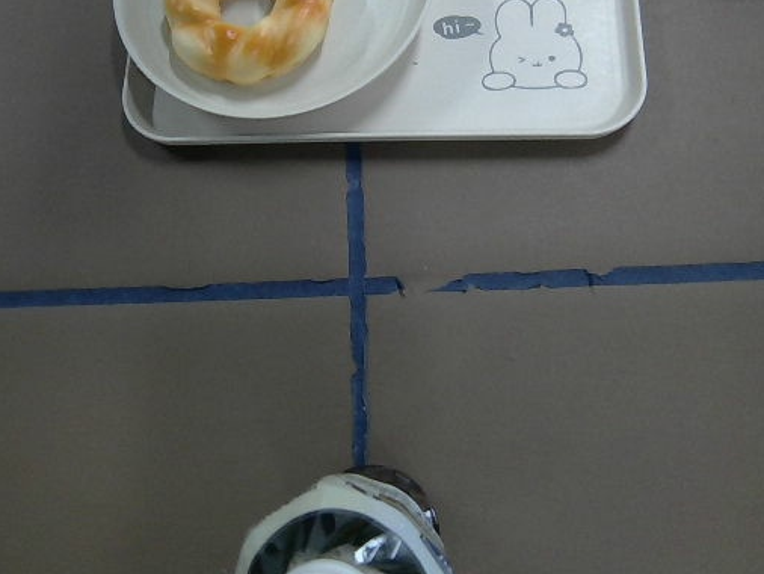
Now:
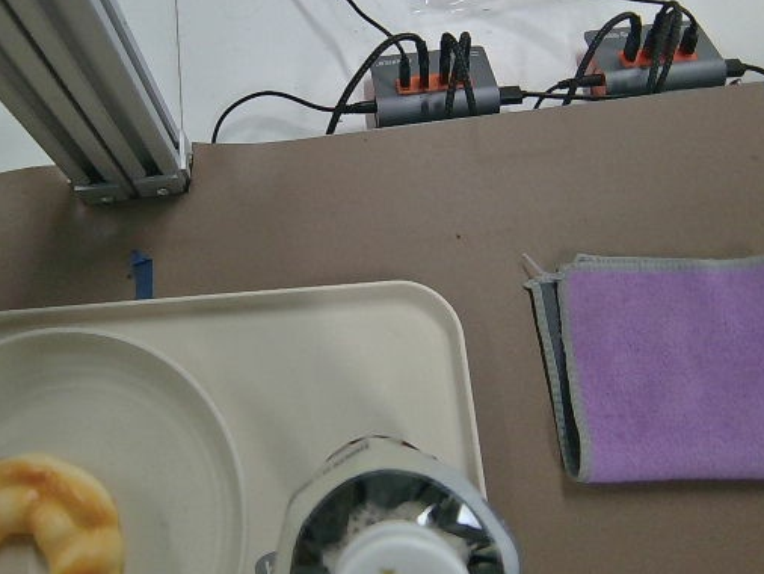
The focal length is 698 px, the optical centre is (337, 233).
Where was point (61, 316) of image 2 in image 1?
out of view
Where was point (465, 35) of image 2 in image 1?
out of view
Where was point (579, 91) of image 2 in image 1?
out of view
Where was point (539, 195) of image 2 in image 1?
out of view
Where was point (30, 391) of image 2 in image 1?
out of view
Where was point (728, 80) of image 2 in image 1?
out of view
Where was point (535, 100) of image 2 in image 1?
out of view
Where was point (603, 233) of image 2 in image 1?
out of view
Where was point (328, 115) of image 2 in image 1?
out of view
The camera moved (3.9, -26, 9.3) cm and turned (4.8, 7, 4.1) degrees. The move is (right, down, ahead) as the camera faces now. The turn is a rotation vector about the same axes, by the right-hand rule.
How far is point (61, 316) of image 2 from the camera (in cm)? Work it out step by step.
In image 1: out of view, so can't triangulate
Estimated depth ~ 39.5 cm
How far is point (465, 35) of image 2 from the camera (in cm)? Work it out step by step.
In image 1: out of view, so can't triangulate
Estimated depth ~ 49.5 cm
